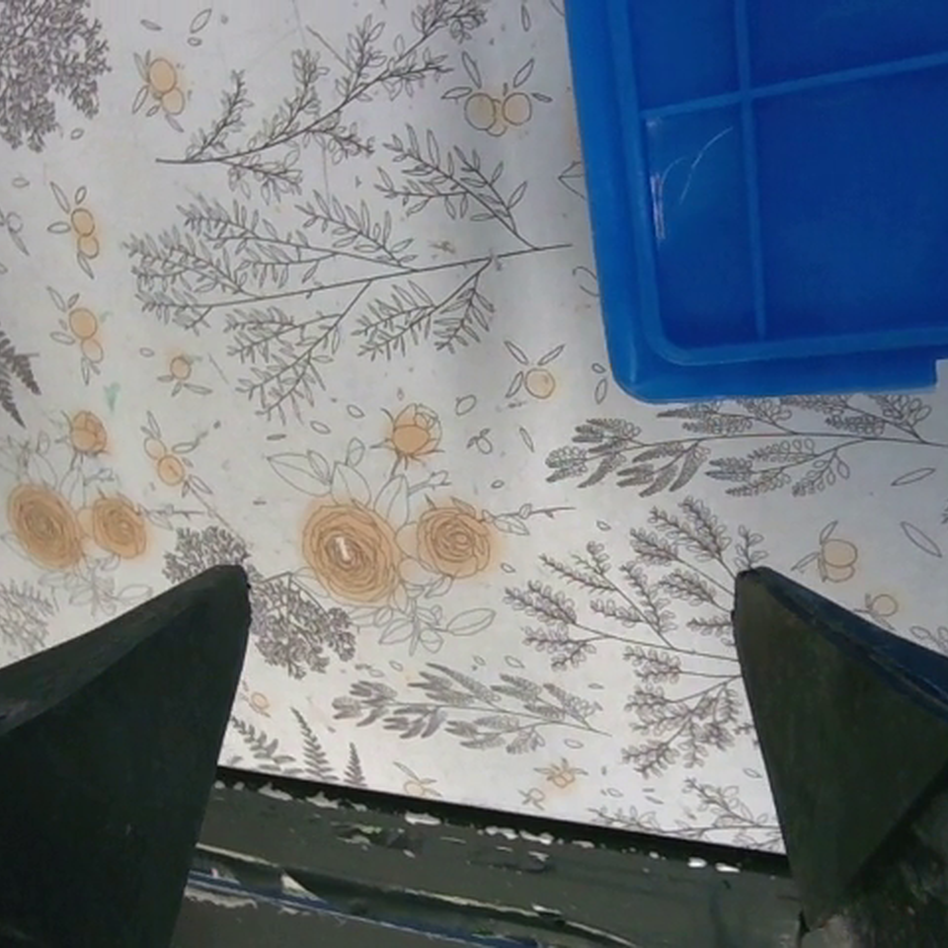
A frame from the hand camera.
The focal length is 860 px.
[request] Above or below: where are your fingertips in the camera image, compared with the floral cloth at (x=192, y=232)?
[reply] Below
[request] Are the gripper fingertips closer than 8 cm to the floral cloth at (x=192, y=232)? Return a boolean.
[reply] False
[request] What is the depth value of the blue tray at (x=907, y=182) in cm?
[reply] 13.3
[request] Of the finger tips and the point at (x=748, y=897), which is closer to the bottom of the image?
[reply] The point at (x=748, y=897)
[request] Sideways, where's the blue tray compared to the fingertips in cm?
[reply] 6.6 right
